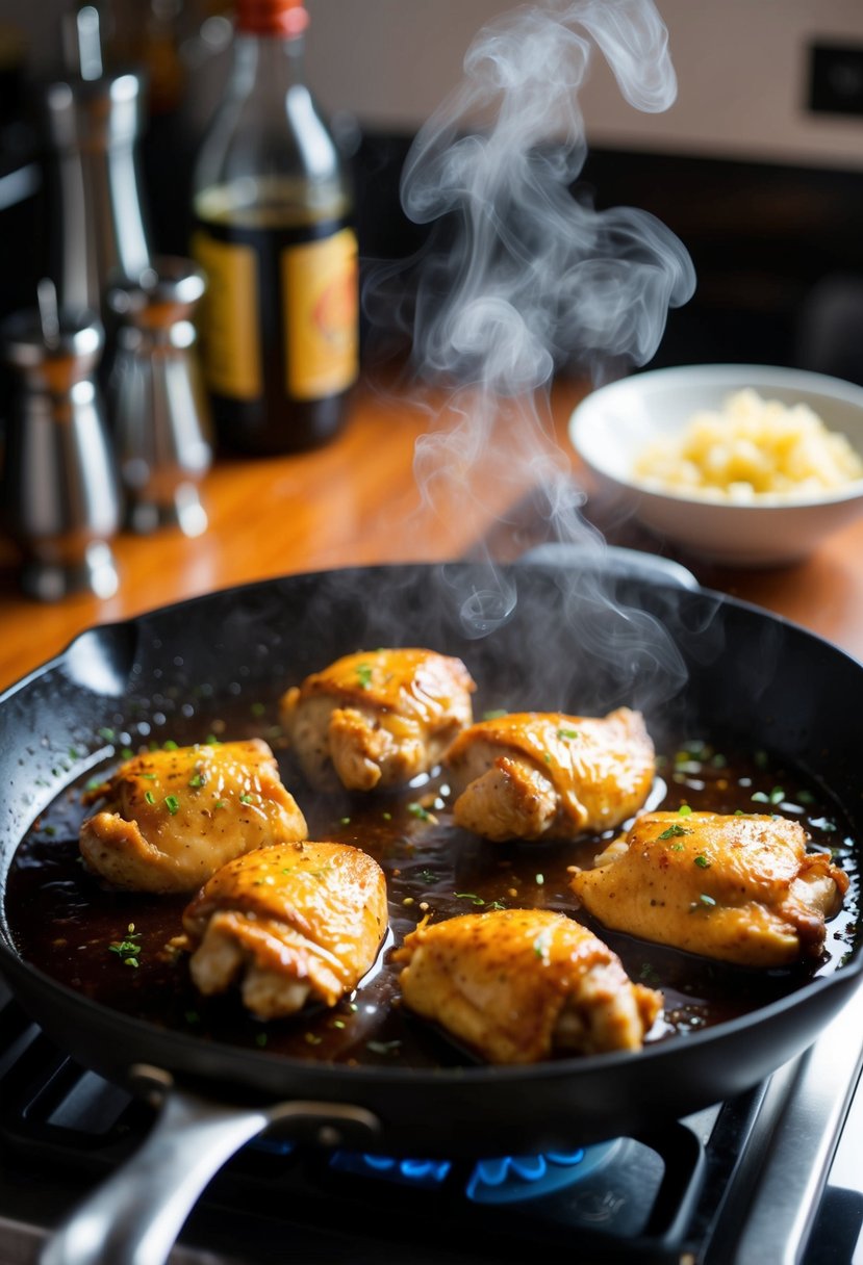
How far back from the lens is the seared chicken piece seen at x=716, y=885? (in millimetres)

About 768 millimetres.

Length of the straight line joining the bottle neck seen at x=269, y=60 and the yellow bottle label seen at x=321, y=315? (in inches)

About 4.8 inches.

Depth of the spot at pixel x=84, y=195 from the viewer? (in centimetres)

About 108.2 centimetres.

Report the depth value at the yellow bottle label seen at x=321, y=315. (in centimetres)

About 109.2 centimetres.

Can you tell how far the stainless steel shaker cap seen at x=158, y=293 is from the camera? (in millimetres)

About 1028 millimetres.

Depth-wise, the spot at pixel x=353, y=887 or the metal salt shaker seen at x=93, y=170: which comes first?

The spot at pixel x=353, y=887.

